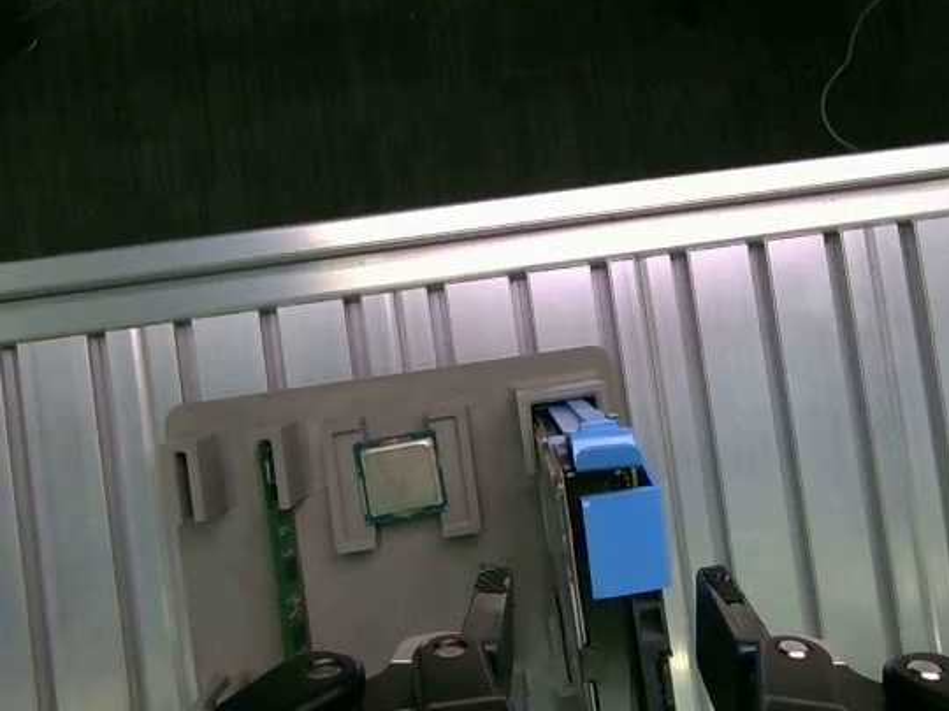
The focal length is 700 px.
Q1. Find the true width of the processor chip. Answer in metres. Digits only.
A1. 0.035

